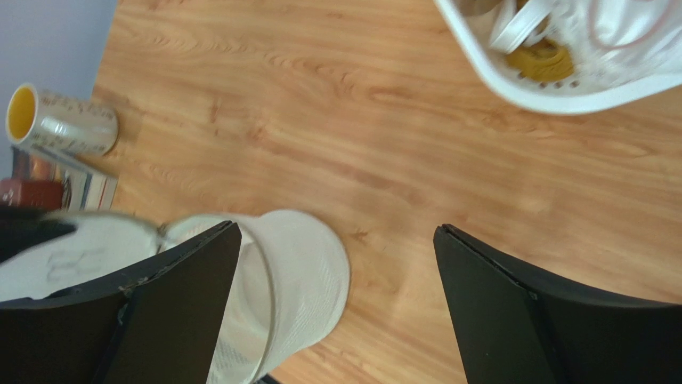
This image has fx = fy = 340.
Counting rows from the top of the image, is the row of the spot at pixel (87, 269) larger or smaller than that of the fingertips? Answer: larger
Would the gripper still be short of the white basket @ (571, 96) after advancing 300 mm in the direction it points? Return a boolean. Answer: false
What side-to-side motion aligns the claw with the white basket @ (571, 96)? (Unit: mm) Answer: 160 mm to the right
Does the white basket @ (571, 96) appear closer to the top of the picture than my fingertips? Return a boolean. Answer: true
